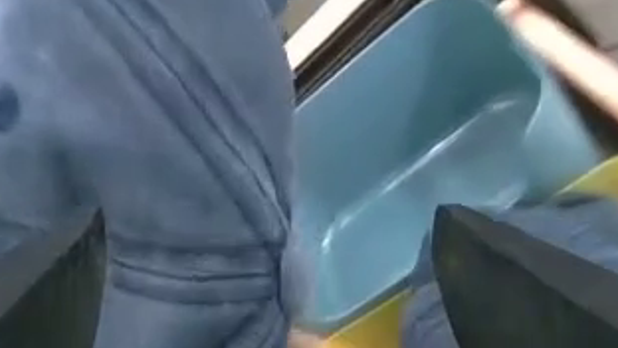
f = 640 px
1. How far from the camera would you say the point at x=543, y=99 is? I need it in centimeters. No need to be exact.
about 39 centimetres
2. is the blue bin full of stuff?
No, the part of the bin in view looks empty.
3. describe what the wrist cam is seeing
A close, blurry view of blue stitched fabric on the left and a light blue plastic bin with some yellow at its lower edge, with dark gripper fingers at the bottom corners.
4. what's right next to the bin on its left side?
A blue piece of fabric with stitched seams is next to the bin on its left.
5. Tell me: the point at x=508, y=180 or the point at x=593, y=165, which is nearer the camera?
the point at x=593, y=165
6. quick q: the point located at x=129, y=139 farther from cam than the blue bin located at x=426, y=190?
no
